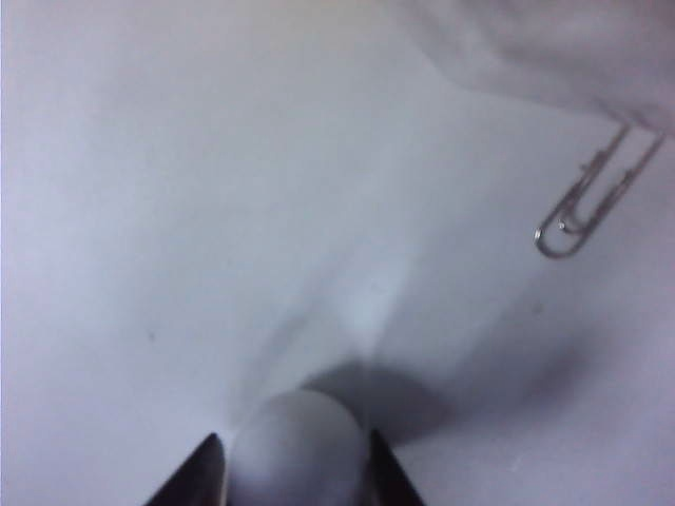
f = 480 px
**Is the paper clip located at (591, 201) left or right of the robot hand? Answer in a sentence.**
Relative to my fingers, the paper clip located at (591, 201) is on my right.

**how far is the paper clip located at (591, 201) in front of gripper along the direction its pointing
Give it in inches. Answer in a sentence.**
The remaining forward travel before the fingers are even with the paper clip located at (591, 201) is 0.8 inches.

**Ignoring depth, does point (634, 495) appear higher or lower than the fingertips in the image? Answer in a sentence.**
In the image, point (634, 495) appears lower than the fingertips.

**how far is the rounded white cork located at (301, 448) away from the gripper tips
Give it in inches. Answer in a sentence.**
The rounded white cork located at (301, 448) is located 0.4 inches from the end effector's fingertips.

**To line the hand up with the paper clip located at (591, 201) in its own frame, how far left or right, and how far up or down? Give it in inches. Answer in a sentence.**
In the gripper's frame, pointing the fingers straight at the paper clip located at (591, 201) calls for a shift of 2.1 inches right and 1.7 inches up.

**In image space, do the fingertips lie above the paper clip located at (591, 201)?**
No.

